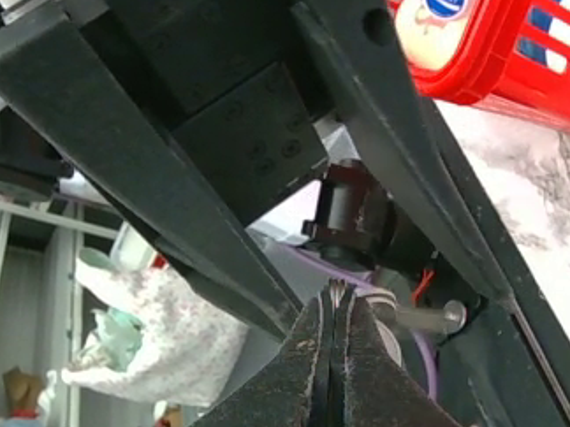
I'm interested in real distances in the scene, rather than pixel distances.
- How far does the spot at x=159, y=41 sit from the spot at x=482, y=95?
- 7.5 inches
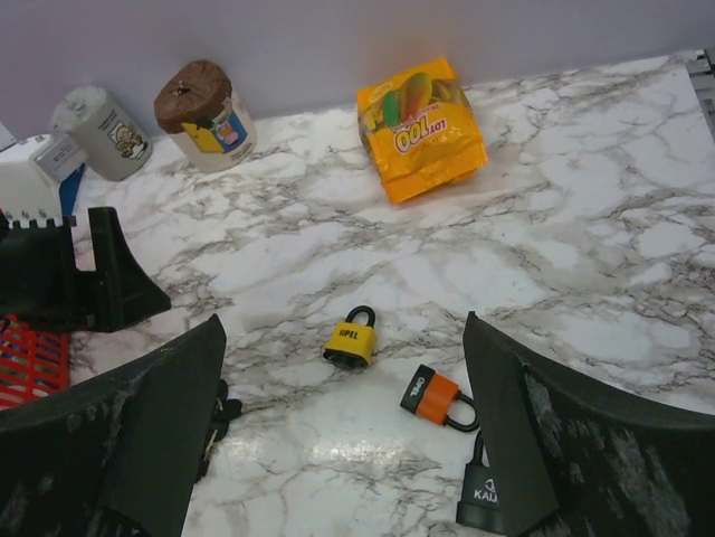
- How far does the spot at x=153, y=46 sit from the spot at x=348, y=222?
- 15.2 inches
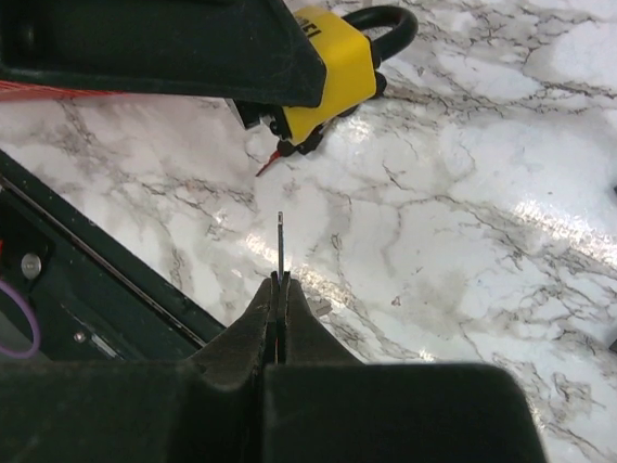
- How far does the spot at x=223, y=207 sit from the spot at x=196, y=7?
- 11.8 inches
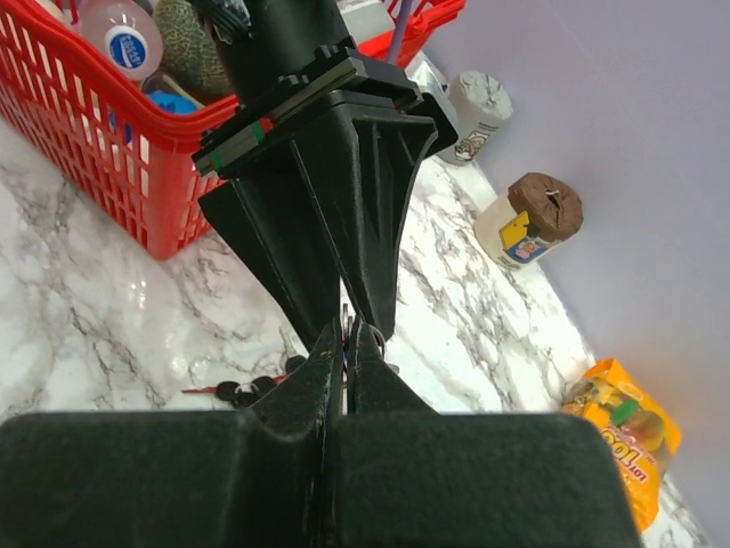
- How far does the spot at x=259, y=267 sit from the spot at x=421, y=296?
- 17.5 inches
